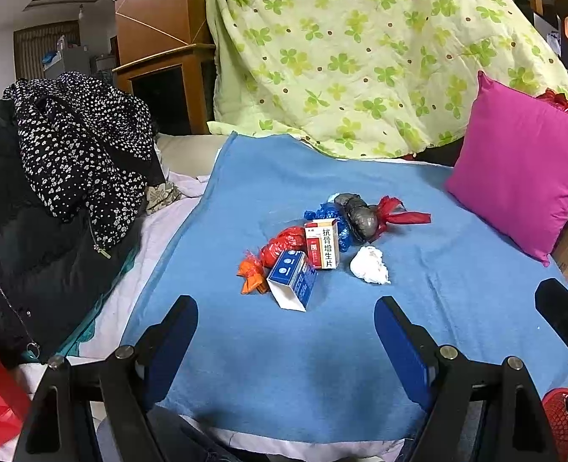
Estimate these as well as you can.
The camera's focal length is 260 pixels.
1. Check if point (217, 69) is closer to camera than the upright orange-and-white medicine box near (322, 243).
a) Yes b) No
b
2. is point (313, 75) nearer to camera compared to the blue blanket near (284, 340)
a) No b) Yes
a
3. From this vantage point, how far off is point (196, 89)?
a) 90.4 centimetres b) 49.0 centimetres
a
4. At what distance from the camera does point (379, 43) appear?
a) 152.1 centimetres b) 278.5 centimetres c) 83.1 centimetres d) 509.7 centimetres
c
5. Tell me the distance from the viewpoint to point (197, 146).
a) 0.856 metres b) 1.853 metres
a
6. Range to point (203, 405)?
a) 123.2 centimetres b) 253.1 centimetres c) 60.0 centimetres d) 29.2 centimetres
d
